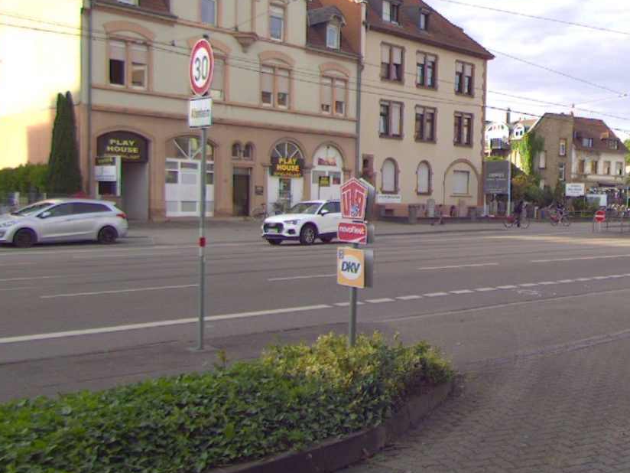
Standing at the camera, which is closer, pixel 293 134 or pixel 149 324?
pixel 149 324

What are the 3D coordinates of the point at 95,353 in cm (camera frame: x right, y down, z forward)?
(-220, 115, 829)

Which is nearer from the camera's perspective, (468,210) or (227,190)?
(227,190)

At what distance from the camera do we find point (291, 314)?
37.4 ft

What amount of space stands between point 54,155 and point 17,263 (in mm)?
17521

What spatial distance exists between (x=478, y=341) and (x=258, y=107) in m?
32.8

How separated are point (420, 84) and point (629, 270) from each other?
3220cm

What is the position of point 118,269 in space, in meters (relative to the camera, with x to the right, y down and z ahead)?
(-3.92, 0.65, 16.48)

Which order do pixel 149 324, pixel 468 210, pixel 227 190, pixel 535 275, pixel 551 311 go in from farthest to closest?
1. pixel 468 210
2. pixel 227 190
3. pixel 535 275
4. pixel 551 311
5. pixel 149 324

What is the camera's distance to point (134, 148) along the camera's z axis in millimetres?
36853

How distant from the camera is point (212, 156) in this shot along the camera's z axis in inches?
1544

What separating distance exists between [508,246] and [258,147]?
63.4ft

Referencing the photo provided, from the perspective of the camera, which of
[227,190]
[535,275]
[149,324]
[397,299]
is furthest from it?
[227,190]

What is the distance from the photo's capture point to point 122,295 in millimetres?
12964

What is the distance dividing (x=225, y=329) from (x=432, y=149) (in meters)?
41.2

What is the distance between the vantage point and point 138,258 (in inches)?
748

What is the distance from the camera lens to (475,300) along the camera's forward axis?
42.4 feet

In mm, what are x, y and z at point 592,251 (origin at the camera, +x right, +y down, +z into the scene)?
(8733, 464, 22643)

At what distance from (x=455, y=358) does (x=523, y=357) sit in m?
0.78

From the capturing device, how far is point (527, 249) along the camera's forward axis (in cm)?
2308

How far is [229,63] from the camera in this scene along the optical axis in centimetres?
3944

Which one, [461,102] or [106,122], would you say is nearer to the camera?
[106,122]

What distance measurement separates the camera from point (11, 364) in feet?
25.9
